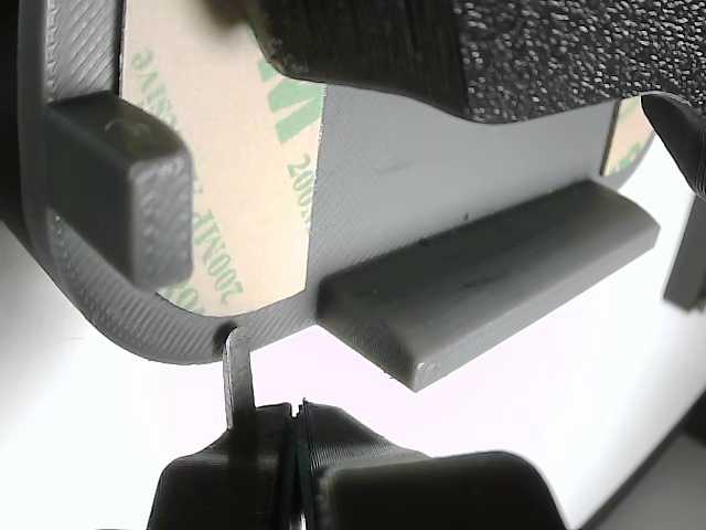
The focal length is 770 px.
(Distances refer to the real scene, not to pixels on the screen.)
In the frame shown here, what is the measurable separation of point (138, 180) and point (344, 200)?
0.183 ft

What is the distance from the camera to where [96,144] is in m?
0.062

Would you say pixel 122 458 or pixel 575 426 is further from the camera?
pixel 575 426

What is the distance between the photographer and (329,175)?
0.108 meters

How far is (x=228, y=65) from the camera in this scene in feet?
0.277

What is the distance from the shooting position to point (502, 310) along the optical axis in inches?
4.77

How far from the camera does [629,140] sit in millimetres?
180

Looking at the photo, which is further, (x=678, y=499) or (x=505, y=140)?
(x=678, y=499)

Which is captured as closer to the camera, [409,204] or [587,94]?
[587,94]

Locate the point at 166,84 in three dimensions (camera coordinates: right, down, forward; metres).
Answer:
(-0.022, -0.022, 0.079)

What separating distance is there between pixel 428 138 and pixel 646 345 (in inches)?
17.31

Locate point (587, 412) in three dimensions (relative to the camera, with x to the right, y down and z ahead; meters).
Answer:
(0.143, 0.084, 0.467)

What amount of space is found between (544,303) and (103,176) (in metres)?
0.089

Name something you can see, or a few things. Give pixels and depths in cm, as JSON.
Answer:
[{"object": "grey printed plastic bracket", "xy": [441, 144], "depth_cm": 12.4}]

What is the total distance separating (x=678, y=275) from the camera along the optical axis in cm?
47.3

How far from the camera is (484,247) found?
134 mm

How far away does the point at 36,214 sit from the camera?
7.9 centimetres

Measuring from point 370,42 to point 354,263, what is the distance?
57 mm
